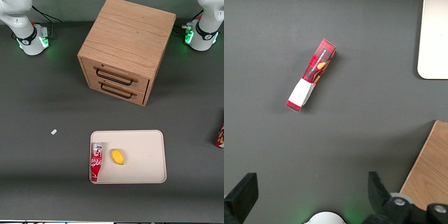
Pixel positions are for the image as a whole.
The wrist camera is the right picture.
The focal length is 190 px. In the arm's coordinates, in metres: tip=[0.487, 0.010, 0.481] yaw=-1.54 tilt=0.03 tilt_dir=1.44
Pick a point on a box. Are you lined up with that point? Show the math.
Box: pixel (311, 75)
Spot straight below the gripper: (325, 105)
Error right in the image: about -0.035 m
Error up in the image: about 0.095 m
Image right, in the arm's axes = (cos(yaw), sin(yaw)) = (cos(-1.54), sin(-1.54)) = (0.031, -1.000)
Image up, in the arm's axes = (-sin(yaw), cos(yaw)) = (1.000, 0.031)
Move = error right * image right + error up * image up = -0.035 * (0.031, -1.000) + 0.095 * (1.000, 0.031) = (0.094, 0.038) m
Target = tip + move = (0.487, 0.010) + (0.094, 0.038) = (0.581, 0.048) m
Length of the move = sqrt(0.094^2 + 0.038^2) = 0.101 m
Lined up (within 0.02 m)? 0.101 >= 0.02, so no
